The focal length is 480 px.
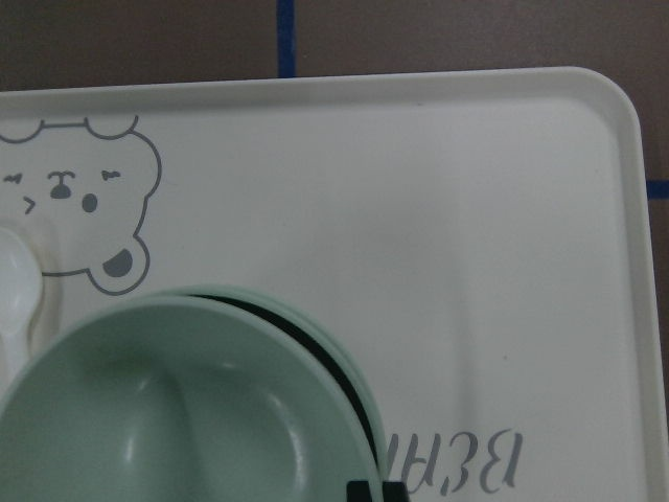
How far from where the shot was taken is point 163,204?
256mm

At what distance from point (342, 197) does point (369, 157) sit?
0.03 meters

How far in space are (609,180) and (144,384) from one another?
24.4 centimetres

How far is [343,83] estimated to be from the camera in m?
0.26

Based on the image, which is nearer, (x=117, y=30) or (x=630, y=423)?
(x=630, y=423)

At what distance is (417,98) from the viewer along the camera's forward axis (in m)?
0.25

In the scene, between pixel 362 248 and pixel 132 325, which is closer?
pixel 132 325

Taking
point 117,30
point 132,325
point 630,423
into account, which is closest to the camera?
point 132,325

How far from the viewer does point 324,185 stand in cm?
25.2

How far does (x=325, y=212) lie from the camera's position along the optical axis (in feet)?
0.82

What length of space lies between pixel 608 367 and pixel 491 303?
0.06m

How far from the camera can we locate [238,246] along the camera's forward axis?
251mm

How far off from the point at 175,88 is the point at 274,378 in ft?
0.53

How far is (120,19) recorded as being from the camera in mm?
271

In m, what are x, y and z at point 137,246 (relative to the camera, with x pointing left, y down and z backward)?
(0.104, -0.002, -0.254)

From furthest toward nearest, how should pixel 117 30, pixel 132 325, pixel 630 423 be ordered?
pixel 117 30 → pixel 630 423 → pixel 132 325

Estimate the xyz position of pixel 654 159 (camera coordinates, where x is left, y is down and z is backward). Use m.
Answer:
(-0.163, -0.046, -0.245)

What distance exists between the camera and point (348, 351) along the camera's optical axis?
241 millimetres

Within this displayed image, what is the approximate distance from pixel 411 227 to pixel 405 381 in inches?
3.02

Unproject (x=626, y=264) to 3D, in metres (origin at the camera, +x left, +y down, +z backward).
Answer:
(-0.144, 0.007, -0.239)

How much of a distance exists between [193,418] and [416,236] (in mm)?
137

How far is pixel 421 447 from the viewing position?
234 mm
